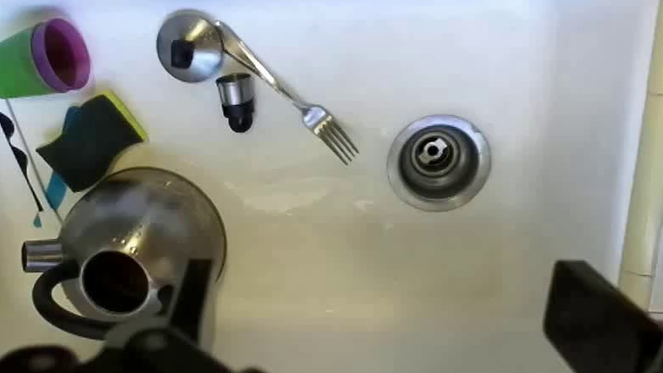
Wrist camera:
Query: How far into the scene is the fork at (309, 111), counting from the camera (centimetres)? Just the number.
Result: 69.5
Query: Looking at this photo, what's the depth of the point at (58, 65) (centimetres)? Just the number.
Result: 68.4
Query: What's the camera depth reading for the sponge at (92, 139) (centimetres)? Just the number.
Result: 70.0
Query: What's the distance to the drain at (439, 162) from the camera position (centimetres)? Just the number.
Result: 71.5
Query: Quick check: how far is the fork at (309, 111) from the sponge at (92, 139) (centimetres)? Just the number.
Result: 25.4
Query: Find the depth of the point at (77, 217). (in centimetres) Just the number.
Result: 66.8
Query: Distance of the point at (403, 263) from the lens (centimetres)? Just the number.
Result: 75.1
